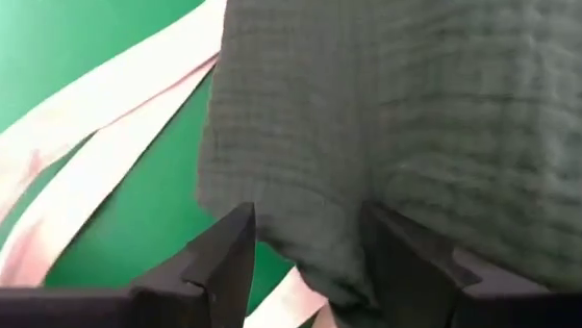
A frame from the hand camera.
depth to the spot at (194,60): 7 inches
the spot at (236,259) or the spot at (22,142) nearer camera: the spot at (236,259)
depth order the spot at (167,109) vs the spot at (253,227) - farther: the spot at (167,109)
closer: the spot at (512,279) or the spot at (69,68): the spot at (512,279)
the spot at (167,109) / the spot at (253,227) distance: 4 inches
